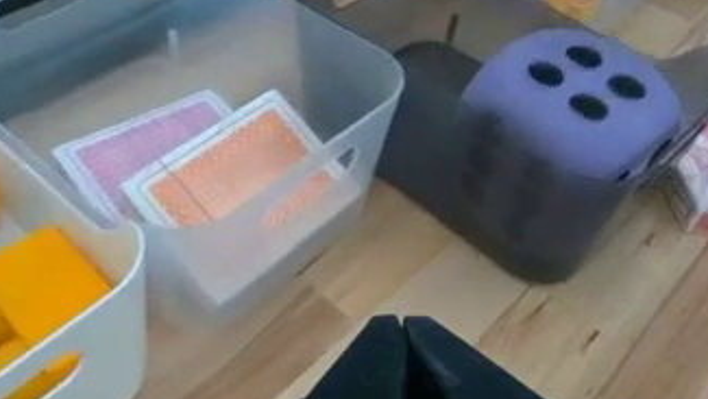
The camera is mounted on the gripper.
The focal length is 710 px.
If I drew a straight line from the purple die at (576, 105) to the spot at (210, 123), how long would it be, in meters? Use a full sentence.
The distance from the purple die at (576, 105) to the spot at (210, 123) is 0.177 metres.
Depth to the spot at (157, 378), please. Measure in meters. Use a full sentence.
The spot at (157, 378) lies at roughly 0.293 metres from the camera.
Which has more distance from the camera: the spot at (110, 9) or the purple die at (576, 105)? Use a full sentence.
Of the purple die at (576, 105) and the spot at (110, 9), the camera is farther from the spot at (110, 9).
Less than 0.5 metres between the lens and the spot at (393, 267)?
yep
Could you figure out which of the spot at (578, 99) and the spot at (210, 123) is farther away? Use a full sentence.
Between the spot at (210, 123) and the spot at (578, 99), the one that lies farther from the camera is the spot at (210, 123).
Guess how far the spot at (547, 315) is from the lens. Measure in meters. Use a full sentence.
The photo places the spot at (547, 315) at a depth of 0.331 metres.
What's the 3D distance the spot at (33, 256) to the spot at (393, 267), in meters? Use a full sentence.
The distance of the spot at (33, 256) from the spot at (393, 267) is about 0.161 metres.
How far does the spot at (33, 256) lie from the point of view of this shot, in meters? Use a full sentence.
Seen from the camera, the spot at (33, 256) lies at a depth of 0.288 metres.
